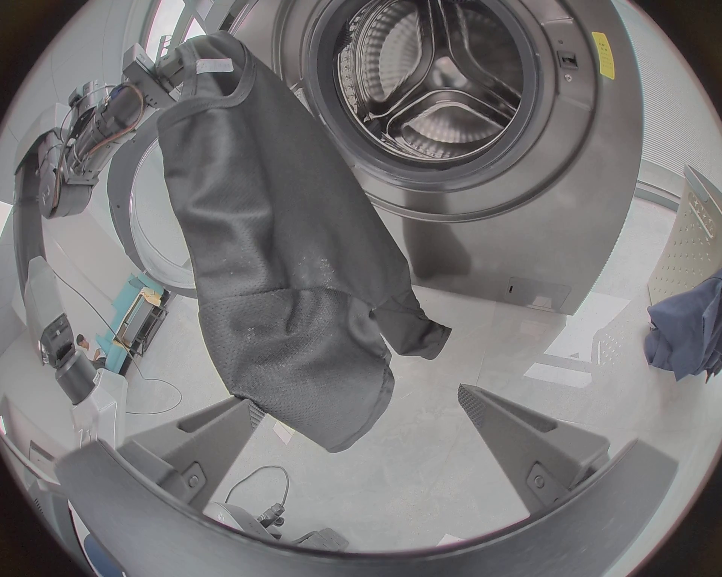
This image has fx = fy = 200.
Guess how far the spot at pixel x=472, y=140 is from the lens. Measure in cm. A rough figure will do. Number only.
39

How far into the scene is the spot at pixel x=413, y=363, counting from the camera in cm? A rough figure will do. Number only.
42

Depth estimate for the spot at pixel x=427, y=376, please. Measure in cm. A rough figure will do. Number only.
39

Is the spot at pixel x=482, y=358 nearer than 60cm to the camera or not? Yes or no?
Yes

Any idea how far the spot at pixel x=427, y=376 is from the spot at pixel x=540, y=280 in cm? A rough figure will do. Number only.
30

Looking at this photo, is the spot at pixel x=502, y=315 farther from the camera than the spot at pixel x=483, y=215? Yes or no?
Yes

is the camera less than 50cm away from the spot at pixel x=540, y=280
Yes or no?
Yes

Q: distance between the spot at pixel x=413, y=363 and the spot at pixel x=483, y=215 in cm? A rough figure will do. Number only.
33

